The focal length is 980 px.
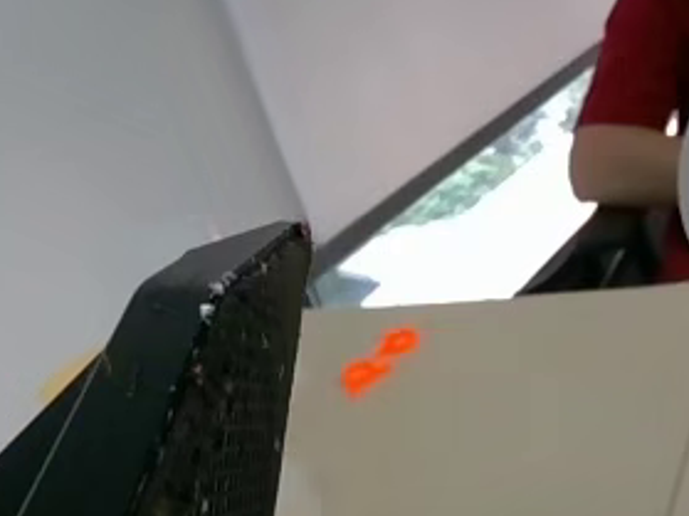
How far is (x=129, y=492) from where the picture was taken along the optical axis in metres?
0.06

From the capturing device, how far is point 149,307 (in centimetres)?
7.9

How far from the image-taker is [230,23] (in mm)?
956

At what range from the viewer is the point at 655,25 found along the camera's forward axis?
0.99 metres

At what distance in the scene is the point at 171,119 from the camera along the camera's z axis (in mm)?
894

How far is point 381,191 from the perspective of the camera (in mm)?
1100
